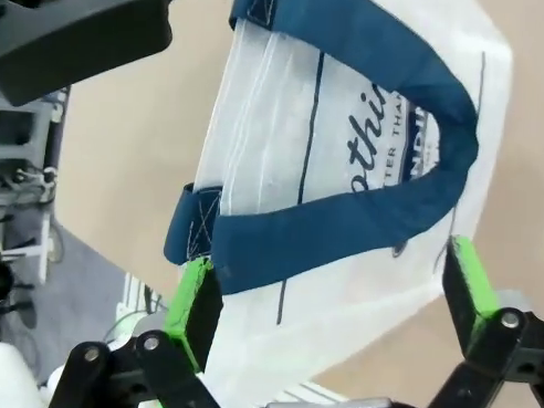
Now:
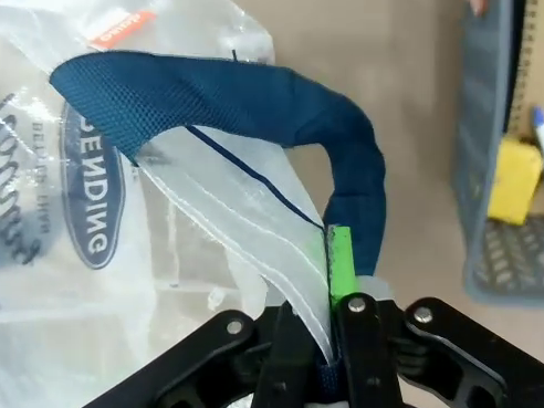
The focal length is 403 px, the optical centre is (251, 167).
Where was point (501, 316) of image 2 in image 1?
out of view
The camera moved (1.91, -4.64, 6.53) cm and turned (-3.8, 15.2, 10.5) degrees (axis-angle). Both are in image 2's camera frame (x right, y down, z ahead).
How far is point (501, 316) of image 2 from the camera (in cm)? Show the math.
Same point in image 1: out of view, so can't triangulate
Depth ≈ 29.3 cm
